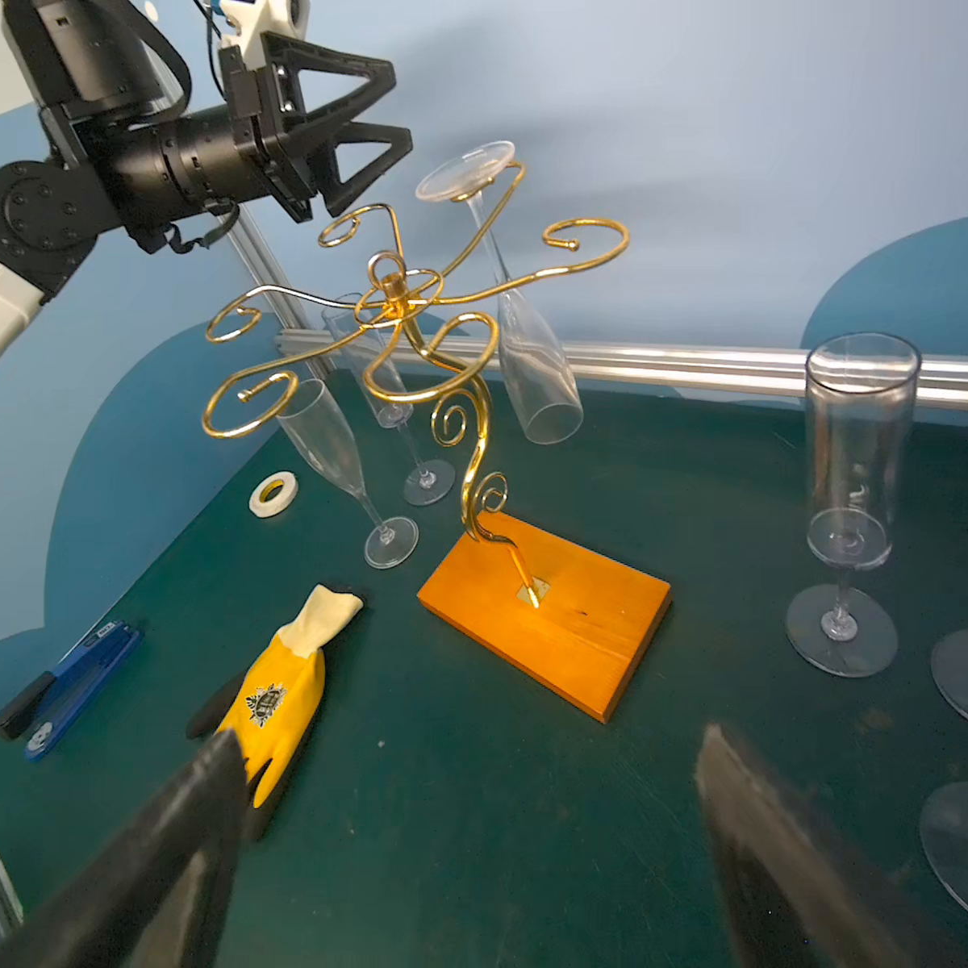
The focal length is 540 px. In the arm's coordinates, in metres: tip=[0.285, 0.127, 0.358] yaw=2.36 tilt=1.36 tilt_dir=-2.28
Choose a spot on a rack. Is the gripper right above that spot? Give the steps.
Rack: pixel (545, 615)
Going straight down, the gripper lands: below the image
Error right in the image ≈ -0.029 m
Error up in the image ≈ 0.251 m
Image right, in the arm's axes = (cos(yaw), sin(yaw)) = (cos(2.36), sin(2.36)) = (-0.710, 0.704)
Image up, in the arm's axes = (-sin(yaw), cos(yaw)) = (-0.704, -0.710)
Move = error right × image right + error up × image up = -0.029 × (-0.710, 0.704) + 0.251 × (-0.704, -0.710) = (-0.156, -0.199) m
Target = tip + move = (0.285, 0.127) + (-0.156, -0.199) = (0.129, -0.072) m
Length of the move = √((-0.156)² + (-0.199)²) = 0.253 m
Lined up (within 0.02 m)? 0.253 ≥ 0.02, so no
